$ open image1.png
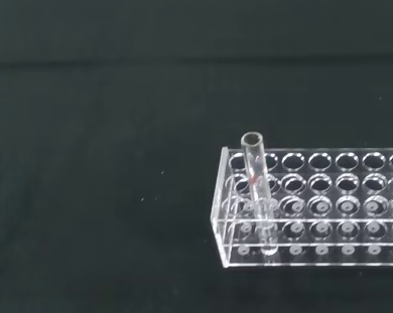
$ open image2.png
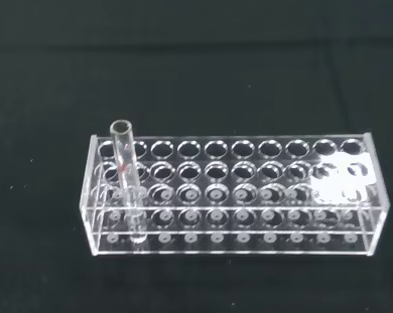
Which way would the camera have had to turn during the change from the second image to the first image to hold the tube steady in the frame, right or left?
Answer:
right
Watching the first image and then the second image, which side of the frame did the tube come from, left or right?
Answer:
right
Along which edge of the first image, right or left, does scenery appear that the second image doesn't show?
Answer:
left
